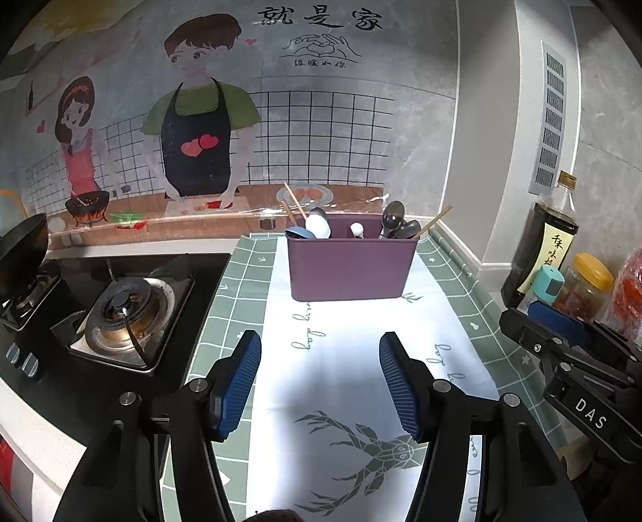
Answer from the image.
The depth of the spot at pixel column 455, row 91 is 39.3 cm.
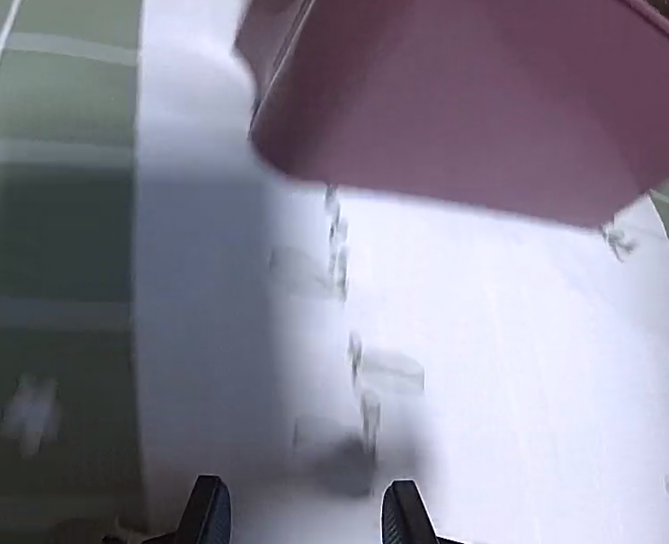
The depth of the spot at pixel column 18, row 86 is 14.3 cm.
